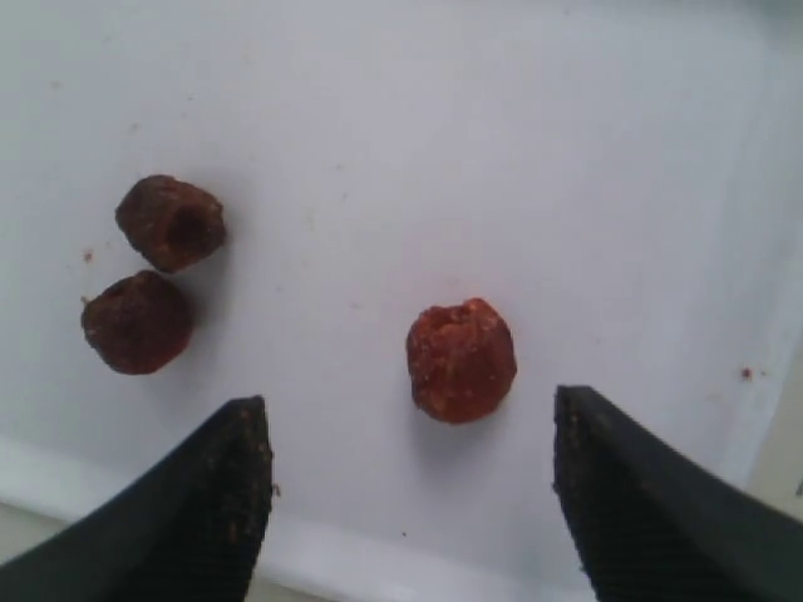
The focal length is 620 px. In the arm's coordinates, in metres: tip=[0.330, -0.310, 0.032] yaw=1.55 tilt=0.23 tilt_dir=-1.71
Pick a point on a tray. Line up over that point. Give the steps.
Tray: at (581, 163)
Where the gripper would land: (426, 386)
Error right in the picture ≈ 0.030 m
Error up in the picture ≈ 0.047 m
Picture right, in the arm's axes = (cos(yaw), sin(yaw)) = (cos(1.55), sin(1.55)) = (0.021, 1.000)
Picture up, in the arm's axes = (-sin(yaw), cos(yaw)) = (-1.000, 0.021)
Move = error right · picture right + error up · picture up = 0.030 · (0.021, 1.000) + 0.047 · (-1.000, 0.021) = (-0.046, 0.031) m
Goal = tip + move = (0.330, -0.310) + (-0.046, 0.031) = (0.284, -0.279) m
Length of the move = √((-0.046)² + 0.031²) = 0.055 m
Lined up to begin with (within 0.02 m)? 0.055 ≥ 0.02, so no
